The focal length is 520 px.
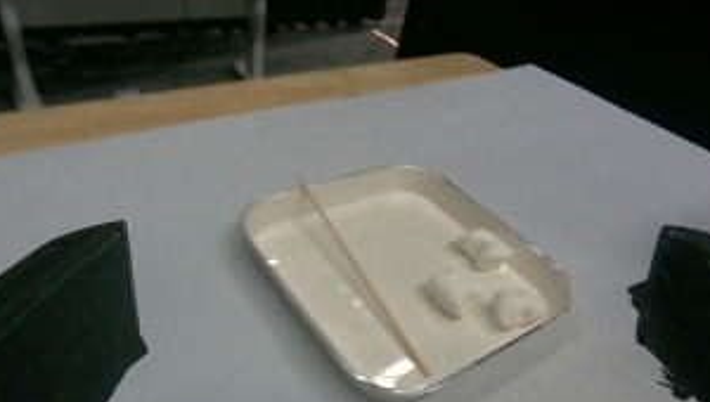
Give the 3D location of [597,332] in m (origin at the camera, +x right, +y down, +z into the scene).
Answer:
(0.135, 0.074, 0.288)

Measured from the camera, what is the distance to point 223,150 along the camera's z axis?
379 mm

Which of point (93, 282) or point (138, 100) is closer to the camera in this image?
point (93, 282)

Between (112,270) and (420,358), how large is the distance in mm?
196

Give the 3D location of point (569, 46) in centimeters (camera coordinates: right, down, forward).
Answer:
(39.1, -28.3, 96.2)

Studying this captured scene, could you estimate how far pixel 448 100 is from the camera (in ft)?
1.692

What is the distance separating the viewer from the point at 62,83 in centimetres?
169.6

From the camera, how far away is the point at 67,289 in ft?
0.224

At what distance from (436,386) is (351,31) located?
2.489 metres

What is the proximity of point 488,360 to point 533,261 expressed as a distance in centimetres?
7.7

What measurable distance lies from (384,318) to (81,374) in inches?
8.26

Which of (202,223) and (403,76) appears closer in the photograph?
(202,223)

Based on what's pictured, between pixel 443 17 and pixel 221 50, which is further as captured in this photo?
pixel 221 50

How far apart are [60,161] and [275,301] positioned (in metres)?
0.187

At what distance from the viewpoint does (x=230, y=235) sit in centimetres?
30.5

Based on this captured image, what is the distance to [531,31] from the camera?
1.029 meters

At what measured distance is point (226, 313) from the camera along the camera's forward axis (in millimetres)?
256

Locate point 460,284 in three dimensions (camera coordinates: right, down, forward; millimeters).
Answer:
(59, 47, 287)

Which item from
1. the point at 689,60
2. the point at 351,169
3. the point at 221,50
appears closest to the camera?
the point at 351,169

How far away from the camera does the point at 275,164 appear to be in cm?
37.4

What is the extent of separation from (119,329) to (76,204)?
261 millimetres

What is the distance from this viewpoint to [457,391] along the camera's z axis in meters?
0.241

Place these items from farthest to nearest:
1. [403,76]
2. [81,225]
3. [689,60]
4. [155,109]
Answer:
[689,60] → [403,76] → [155,109] → [81,225]
